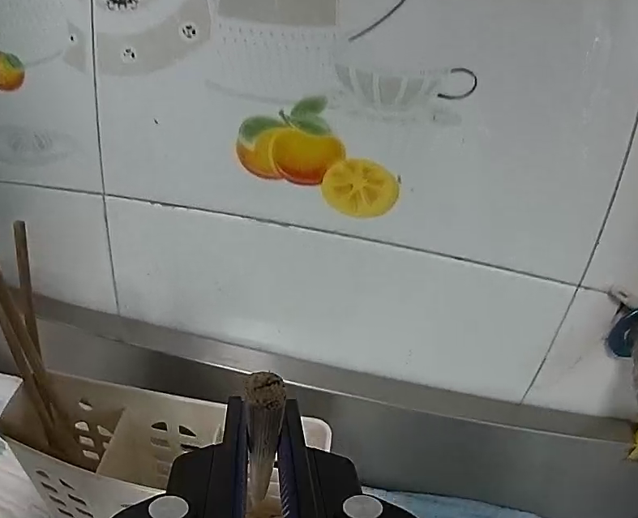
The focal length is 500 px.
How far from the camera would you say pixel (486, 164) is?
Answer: 27.3 cm.
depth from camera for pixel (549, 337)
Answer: Roughly 32.2 cm from the viewpoint.
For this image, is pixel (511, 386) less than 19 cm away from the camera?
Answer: no
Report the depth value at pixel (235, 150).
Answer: Somewhere near 29.6 cm.
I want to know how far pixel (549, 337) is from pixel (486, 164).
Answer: Roughly 13.5 cm in a straight line.
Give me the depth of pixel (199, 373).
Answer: Its depth is about 36.4 cm.
